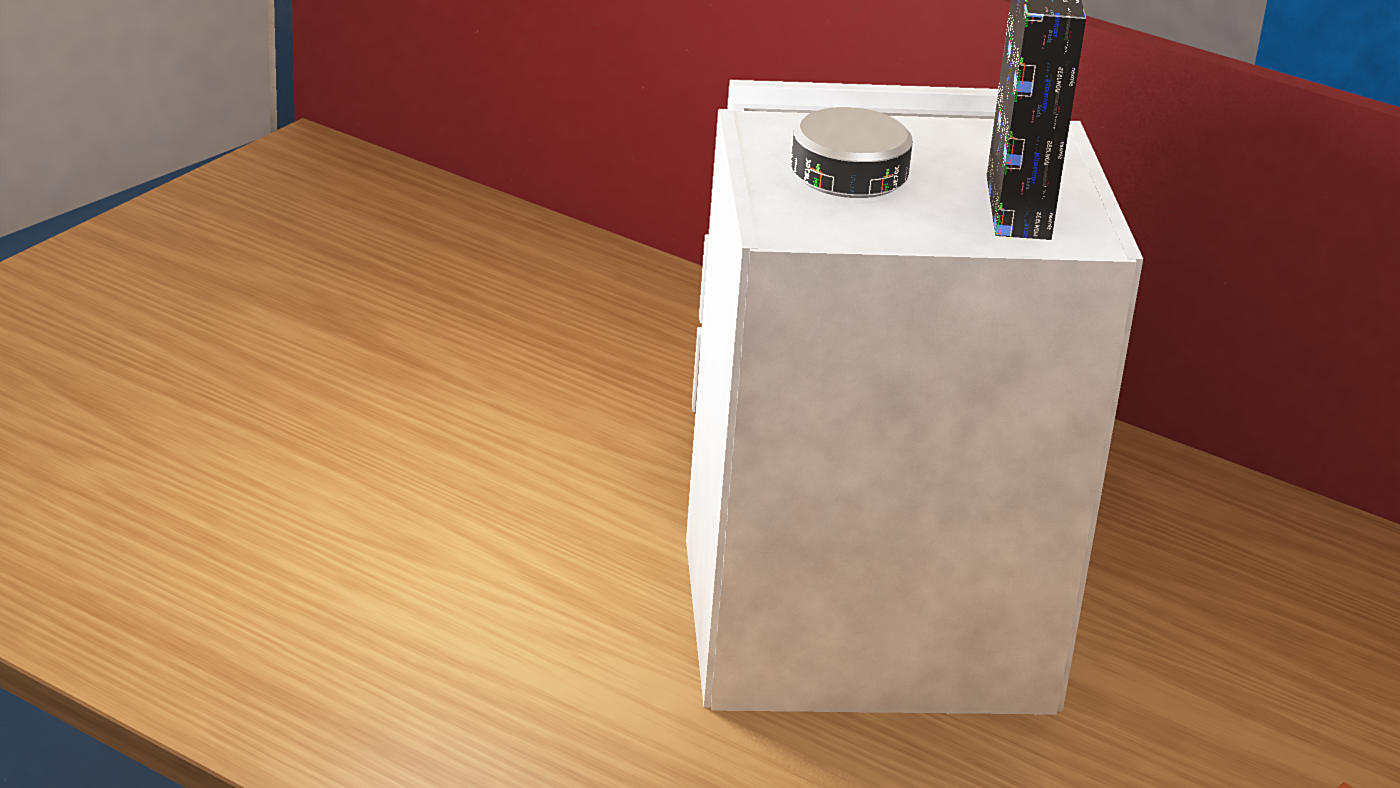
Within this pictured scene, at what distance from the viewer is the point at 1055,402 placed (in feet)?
5.751

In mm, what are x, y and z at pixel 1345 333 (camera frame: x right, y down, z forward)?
(549, -51, 2115)

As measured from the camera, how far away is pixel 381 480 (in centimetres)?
211.5

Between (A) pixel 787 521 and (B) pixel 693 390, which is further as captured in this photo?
(B) pixel 693 390

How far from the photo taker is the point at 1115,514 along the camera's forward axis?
2145mm

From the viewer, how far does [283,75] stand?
15.135 ft

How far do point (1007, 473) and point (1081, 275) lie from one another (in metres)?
0.165

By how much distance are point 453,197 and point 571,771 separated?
0.923m

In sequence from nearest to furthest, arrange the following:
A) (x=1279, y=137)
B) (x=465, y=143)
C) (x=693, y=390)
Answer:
(x=1279, y=137) < (x=693, y=390) < (x=465, y=143)

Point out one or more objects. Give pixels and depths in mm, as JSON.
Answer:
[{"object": "box", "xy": [1033, 115], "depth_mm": 1669}]

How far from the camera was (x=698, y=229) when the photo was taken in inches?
97.17

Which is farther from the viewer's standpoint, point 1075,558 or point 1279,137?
point 1279,137

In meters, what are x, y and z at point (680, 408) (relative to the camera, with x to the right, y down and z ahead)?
(-0.018, 0.013, 2.248)

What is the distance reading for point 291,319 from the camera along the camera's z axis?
2.339 metres

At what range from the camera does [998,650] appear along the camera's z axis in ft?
6.115

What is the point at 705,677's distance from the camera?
1869 millimetres

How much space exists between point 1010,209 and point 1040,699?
1.334 ft

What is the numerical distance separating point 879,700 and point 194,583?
0.550 metres
